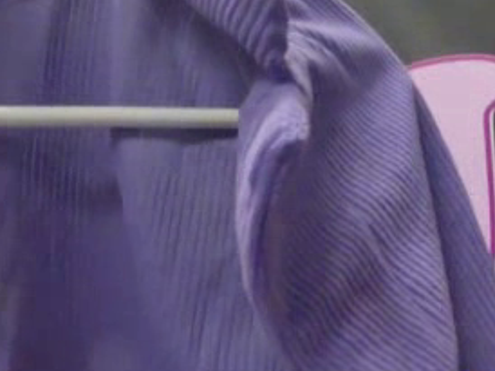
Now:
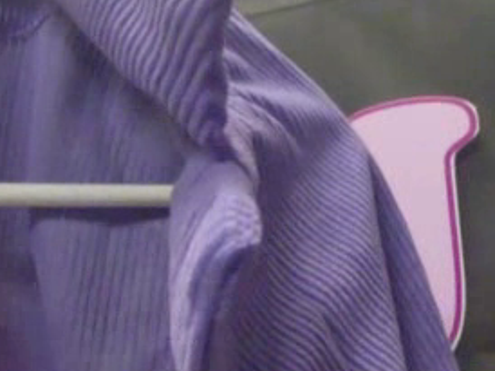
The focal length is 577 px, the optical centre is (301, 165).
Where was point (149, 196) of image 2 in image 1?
[218, 118]
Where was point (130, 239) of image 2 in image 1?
[202, 156]
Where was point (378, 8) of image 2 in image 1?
out of view
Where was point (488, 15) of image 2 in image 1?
out of view
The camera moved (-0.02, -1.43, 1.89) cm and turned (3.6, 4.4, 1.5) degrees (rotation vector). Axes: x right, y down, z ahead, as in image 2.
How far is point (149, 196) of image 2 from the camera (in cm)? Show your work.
Match in image 1: (218, 118)
Lens distortion: too large to triangulate
Depth by eye ≈ 14.6 cm
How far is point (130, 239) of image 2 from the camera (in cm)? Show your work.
Match in image 1: (202, 156)
Lens distortion: too large to triangulate
Depth by eye ≈ 15.0 cm
